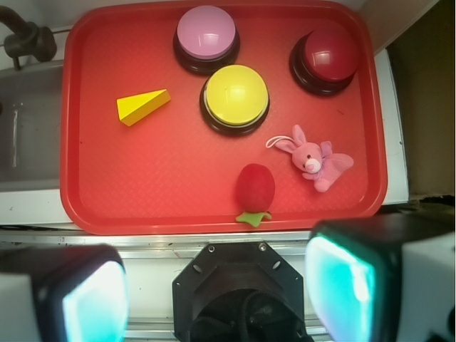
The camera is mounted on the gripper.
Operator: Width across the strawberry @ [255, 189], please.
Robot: The strawberry @ [255, 189] is approximately 0.042 m in width.
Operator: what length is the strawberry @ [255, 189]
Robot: The length of the strawberry @ [255, 189] is about 0.072 m.
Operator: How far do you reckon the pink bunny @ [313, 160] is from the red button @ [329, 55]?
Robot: The real-world distance between the pink bunny @ [313, 160] and the red button @ [329, 55] is approximately 0.132 m.
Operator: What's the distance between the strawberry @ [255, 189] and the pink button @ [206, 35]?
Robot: The actual distance between the strawberry @ [255, 189] and the pink button @ [206, 35] is close to 0.188 m.
